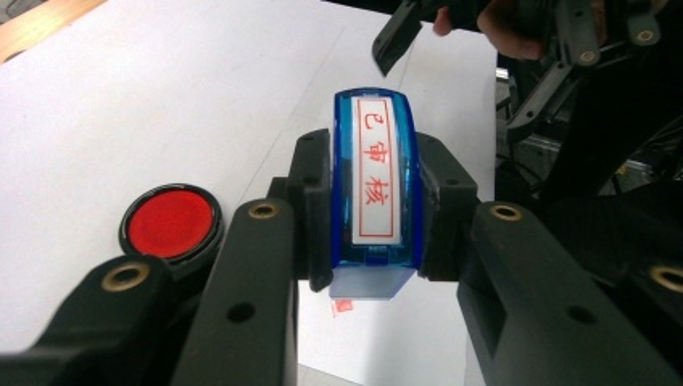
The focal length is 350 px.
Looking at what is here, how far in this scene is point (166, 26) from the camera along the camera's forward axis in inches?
16.54

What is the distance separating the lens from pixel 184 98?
34.4cm

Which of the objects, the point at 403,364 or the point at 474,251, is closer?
the point at 474,251

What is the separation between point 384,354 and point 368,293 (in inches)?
4.71

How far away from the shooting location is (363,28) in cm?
45.5

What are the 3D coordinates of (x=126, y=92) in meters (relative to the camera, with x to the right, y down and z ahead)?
(-0.212, -0.100, 0.343)

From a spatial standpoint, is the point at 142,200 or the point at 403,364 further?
the point at 142,200

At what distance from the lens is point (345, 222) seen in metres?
0.10

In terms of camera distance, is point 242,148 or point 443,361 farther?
point 242,148

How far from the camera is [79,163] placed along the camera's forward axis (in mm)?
285

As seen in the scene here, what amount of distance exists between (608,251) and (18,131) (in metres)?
0.51

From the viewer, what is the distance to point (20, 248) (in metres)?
0.24

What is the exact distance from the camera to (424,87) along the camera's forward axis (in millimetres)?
388

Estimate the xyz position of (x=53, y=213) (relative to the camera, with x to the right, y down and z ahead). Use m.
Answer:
(-0.212, 0.015, 0.256)

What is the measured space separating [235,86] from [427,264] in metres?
0.33

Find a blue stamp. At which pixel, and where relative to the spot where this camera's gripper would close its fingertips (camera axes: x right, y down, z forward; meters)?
(374, 169), offset (0.005, -0.002, -0.010)

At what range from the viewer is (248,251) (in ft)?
0.22

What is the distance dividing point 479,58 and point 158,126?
0.37 meters
